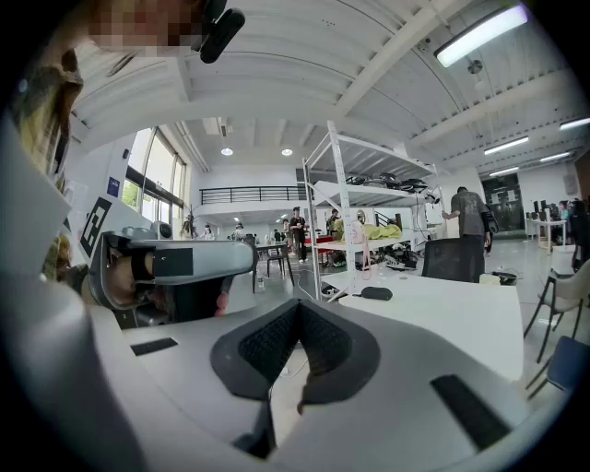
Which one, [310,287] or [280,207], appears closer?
[310,287]

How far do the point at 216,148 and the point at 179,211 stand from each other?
323.6 cm

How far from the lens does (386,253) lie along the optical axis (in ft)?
5.210

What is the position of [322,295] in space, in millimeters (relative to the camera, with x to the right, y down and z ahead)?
(326, 856, 1712)

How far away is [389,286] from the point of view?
76.0 centimetres

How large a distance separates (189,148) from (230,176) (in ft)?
8.158

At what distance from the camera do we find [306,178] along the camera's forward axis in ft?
4.820

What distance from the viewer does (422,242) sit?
1.678 meters

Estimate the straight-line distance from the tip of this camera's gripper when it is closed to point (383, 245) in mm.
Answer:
1117

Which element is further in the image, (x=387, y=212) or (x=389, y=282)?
(x=387, y=212)

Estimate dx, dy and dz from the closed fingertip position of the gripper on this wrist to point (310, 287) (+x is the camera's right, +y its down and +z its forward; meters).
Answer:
(0.225, 0.917, 2.157)

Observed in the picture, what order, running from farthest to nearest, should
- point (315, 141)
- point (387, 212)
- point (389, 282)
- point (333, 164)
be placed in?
1. point (315, 141)
2. point (387, 212)
3. point (333, 164)
4. point (389, 282)

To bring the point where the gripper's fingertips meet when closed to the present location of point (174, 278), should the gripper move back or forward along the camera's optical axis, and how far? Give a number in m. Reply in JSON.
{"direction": "back", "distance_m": 0.030}

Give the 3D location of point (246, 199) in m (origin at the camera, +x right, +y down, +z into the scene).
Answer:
(-2.577, -1.570, 6.711)

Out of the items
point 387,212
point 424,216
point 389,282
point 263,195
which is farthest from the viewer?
point 263,195

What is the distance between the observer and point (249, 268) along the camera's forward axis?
0.107m

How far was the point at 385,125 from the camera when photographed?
6.137 ft

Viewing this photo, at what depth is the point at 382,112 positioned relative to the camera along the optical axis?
1.586m

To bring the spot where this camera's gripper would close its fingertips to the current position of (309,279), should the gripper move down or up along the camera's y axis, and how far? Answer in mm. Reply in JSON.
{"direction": "down", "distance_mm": 932}

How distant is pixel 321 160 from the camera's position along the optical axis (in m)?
1.324

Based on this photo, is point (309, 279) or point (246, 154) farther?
point (246, 154)

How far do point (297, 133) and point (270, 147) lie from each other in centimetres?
157.7

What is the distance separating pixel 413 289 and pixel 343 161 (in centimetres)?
131.6

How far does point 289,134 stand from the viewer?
5.119 metres

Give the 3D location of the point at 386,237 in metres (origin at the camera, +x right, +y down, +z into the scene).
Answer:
(0.765, 0.059, 1.069)

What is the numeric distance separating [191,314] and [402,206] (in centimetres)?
264.3

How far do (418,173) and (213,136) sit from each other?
6.709 m
